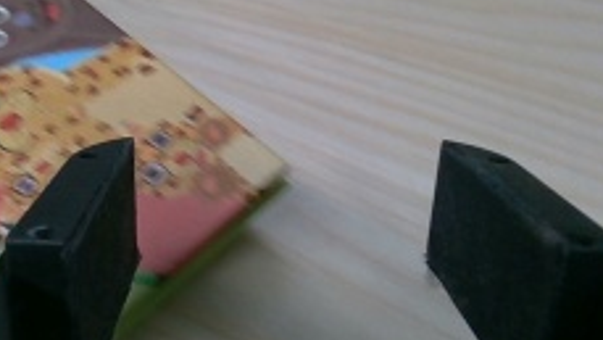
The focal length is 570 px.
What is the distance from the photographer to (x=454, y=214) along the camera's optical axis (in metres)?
0.097

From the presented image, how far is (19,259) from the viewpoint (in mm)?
63

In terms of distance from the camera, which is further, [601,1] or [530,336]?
[601,1]

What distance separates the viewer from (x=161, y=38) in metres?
0.180

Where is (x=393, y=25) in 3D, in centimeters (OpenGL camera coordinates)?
(2.9, 4.6, -18.5)

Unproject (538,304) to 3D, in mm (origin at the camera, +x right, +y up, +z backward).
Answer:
(29, -17, -76)

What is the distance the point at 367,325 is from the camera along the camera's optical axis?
0.135 m

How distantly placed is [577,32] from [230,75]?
107mm

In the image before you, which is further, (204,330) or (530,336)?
(204,330)

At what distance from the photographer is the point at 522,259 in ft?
0.260

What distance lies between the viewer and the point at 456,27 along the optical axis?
0.605 feet

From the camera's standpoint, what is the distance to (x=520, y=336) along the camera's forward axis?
0.265 ft

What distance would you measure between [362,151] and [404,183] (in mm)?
14

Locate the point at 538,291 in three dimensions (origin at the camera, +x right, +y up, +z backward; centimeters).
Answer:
(2.9, -1.5, -7.6)

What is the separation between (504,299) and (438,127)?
0.086m

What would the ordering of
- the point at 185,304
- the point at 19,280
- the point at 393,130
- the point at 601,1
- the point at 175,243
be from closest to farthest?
the point at 19,280, the point at 175,243, the point at 185,304, the point at 393,130, the point at 601,1

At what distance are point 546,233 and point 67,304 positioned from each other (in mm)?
58

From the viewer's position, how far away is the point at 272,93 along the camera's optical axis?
16.9cm

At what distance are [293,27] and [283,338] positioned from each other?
0.322 ft

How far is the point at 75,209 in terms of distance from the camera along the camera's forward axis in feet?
0.230

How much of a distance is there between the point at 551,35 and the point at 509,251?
124 mm

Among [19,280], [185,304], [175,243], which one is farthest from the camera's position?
[185,304]

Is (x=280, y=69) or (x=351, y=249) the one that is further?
(x=280, y=69)
